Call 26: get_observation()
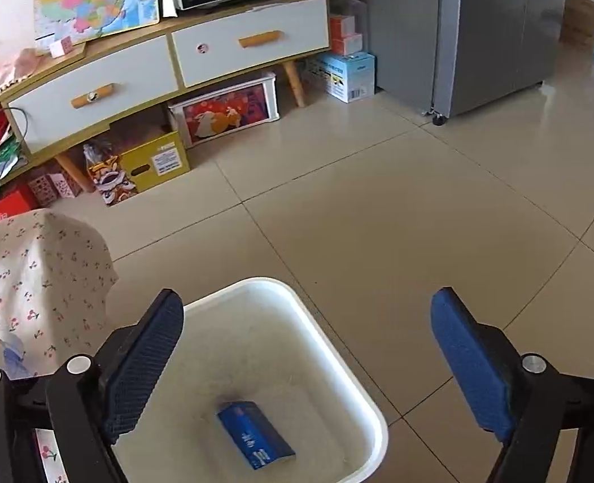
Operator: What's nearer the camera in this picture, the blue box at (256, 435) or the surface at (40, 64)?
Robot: blue box at (256, 435)
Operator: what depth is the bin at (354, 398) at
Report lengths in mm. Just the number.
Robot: 262
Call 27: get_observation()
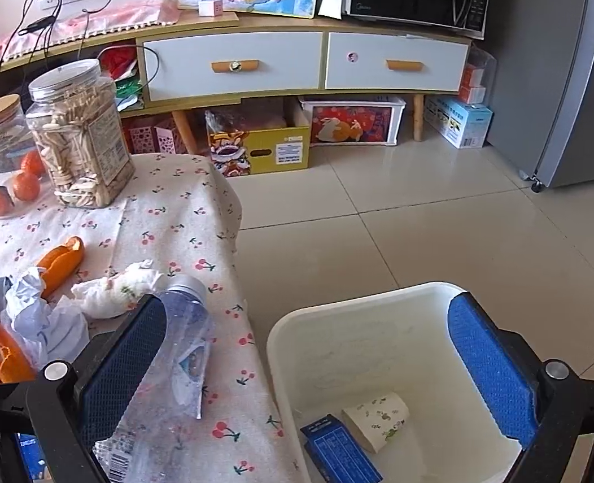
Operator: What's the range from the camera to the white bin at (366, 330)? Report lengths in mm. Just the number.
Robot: 368
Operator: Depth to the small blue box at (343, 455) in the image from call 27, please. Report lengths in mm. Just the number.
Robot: 415
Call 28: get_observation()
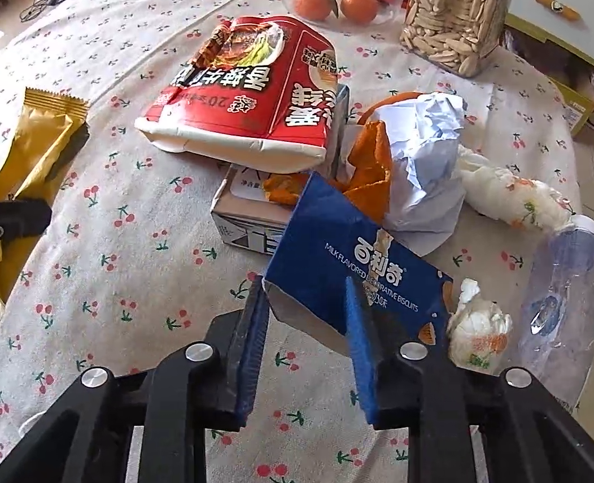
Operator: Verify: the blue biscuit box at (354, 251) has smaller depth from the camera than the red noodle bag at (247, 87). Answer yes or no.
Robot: yes
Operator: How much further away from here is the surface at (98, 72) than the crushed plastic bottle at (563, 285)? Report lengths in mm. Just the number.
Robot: 113
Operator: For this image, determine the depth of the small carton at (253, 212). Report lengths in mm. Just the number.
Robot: 163
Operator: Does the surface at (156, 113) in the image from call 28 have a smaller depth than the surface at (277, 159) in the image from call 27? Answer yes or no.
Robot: yes
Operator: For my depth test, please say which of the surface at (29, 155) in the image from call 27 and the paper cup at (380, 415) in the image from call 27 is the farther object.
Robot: paper cup at (380, 415) in the image from call 27
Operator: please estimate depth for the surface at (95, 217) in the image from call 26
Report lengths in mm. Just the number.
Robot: 850
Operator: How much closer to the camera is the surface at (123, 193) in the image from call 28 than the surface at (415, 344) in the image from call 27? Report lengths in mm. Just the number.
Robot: 199
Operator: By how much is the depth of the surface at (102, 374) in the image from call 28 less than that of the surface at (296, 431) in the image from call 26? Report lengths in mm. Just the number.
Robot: 380
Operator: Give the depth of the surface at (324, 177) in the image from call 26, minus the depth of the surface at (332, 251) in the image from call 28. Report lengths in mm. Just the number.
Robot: 741
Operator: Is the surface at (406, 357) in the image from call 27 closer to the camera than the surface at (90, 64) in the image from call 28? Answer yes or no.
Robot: no
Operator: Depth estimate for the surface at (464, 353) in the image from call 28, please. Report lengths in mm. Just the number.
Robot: 135
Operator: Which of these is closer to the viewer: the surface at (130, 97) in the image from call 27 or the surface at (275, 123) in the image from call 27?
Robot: surface at (130, 97) in the image from call 27
